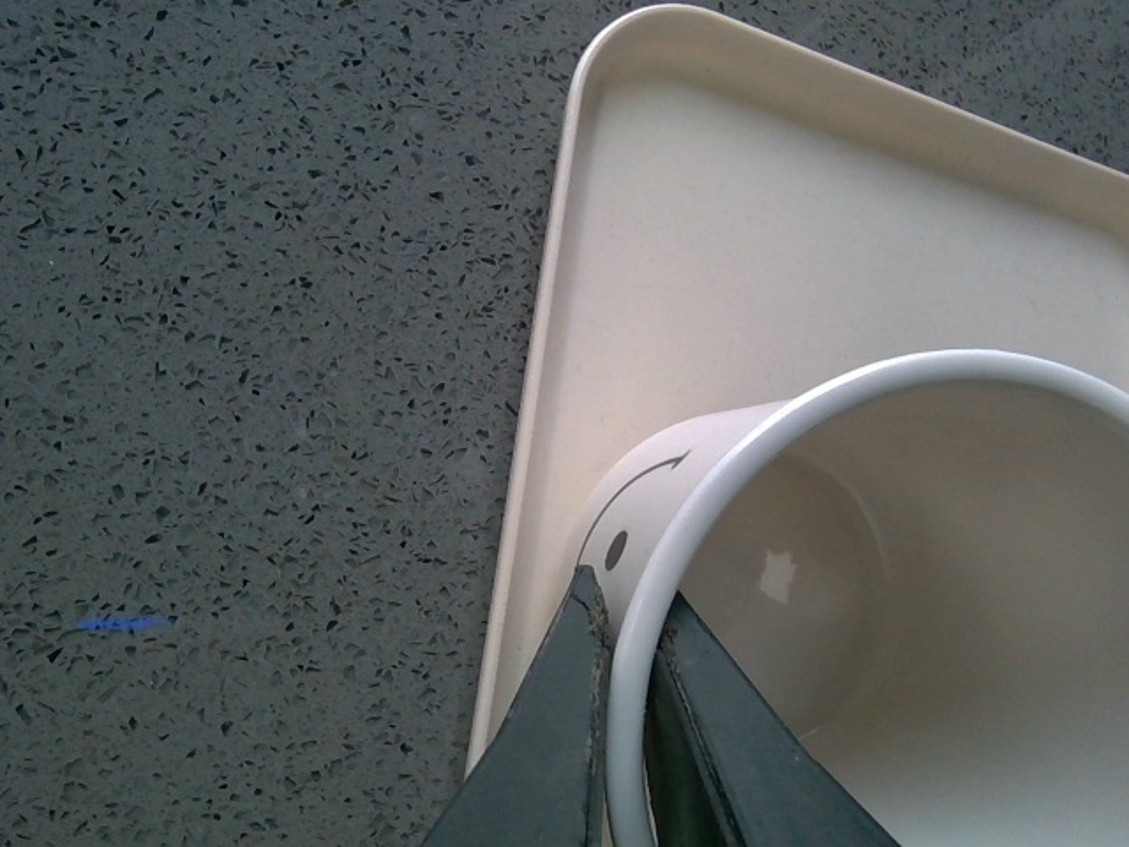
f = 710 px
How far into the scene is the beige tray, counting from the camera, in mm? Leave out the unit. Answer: 188
